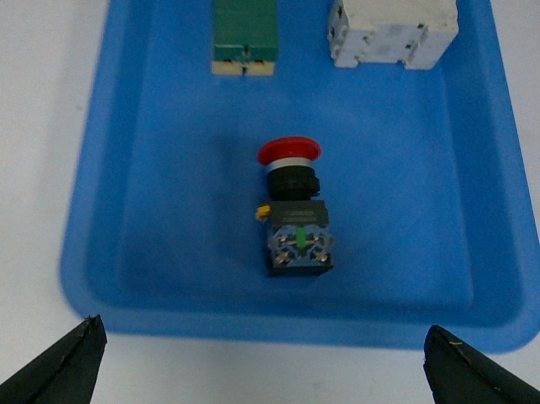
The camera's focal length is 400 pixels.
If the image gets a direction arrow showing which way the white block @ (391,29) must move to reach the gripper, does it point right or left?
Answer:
Left
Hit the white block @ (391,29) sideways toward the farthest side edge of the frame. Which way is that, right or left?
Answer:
Left
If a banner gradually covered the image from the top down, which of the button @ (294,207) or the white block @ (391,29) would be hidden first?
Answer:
The white block
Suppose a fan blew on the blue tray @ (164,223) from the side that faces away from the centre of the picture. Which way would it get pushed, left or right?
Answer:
Right
